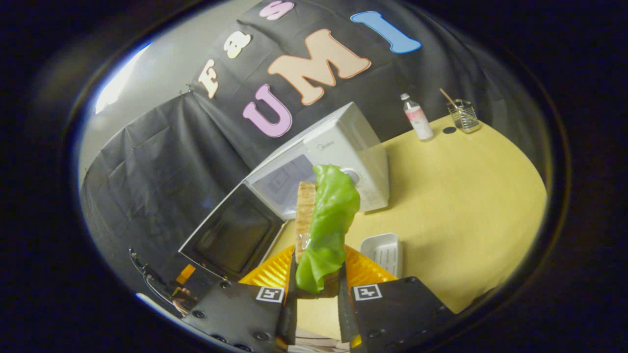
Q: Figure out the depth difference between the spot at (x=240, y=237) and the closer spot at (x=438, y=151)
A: about 0.07 m
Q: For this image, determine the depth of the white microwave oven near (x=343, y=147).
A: about 0.28 m
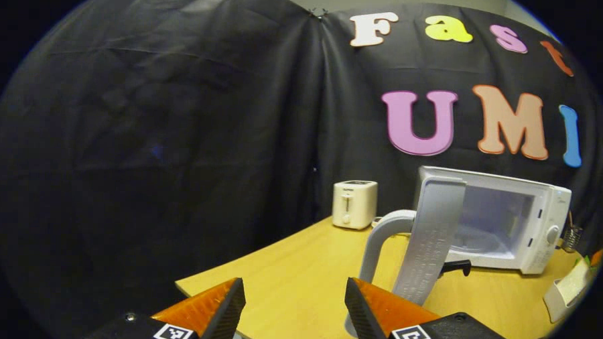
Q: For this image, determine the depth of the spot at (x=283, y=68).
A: about 0.75 m
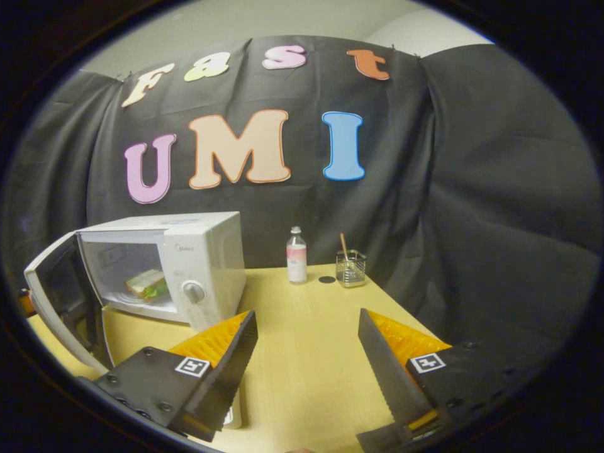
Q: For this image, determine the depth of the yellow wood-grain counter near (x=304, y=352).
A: about 0.29 m
